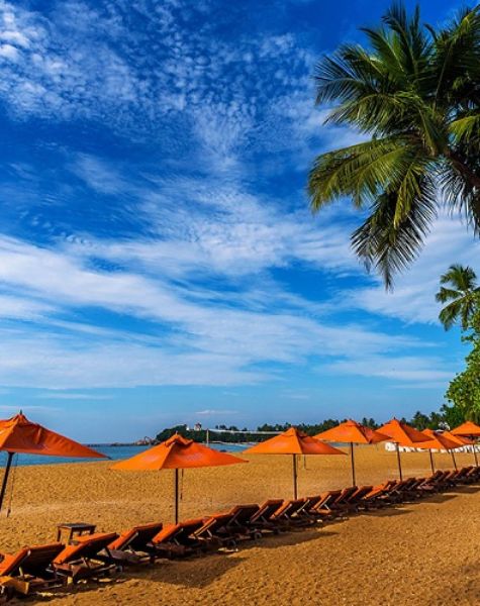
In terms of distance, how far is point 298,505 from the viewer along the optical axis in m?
10.5

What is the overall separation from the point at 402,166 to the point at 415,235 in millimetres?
1601

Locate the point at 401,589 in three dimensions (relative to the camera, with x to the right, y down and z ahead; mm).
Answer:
(1948, 3451, 6438)

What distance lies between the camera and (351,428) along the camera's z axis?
14.1 m

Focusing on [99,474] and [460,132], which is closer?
[460,132]

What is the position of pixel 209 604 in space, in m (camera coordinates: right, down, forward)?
(-0.34, 3.37, 5.97)

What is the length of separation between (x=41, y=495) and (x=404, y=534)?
38.9 ft

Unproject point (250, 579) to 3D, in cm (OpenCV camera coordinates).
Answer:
(13, 358, 693)

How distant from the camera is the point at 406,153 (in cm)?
888

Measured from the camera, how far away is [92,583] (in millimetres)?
6859

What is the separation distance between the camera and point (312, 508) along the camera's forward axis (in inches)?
441

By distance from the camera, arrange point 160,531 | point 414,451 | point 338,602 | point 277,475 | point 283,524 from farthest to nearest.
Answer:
point 414,451 → point 277,475 → point 283,524 → point 160,531 → point 338,602

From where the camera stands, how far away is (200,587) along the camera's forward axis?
21.8 ft

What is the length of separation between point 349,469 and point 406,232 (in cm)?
1838

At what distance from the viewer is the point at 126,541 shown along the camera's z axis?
298 inches

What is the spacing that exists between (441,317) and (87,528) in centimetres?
2512

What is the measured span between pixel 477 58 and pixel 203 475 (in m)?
19.2

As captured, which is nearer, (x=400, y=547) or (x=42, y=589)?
(x=42, y=589)

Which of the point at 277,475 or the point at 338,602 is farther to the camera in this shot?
the point at 277,475

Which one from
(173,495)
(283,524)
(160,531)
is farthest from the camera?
(173,495)

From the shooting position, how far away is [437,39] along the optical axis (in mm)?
8961

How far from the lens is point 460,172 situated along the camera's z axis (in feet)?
29.2

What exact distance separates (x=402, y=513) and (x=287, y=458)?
2175cm
